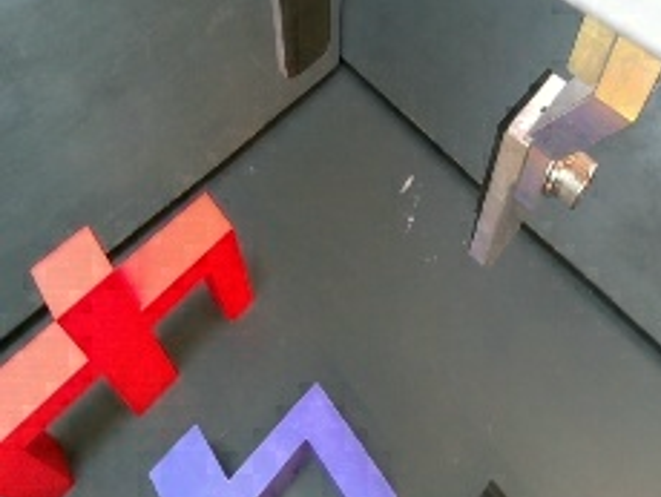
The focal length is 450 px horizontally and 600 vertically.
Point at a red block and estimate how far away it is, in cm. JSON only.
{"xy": [110, 314], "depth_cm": 23.4}
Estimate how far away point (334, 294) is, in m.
0.33
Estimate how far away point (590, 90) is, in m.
0.10
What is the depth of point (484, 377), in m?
0.30
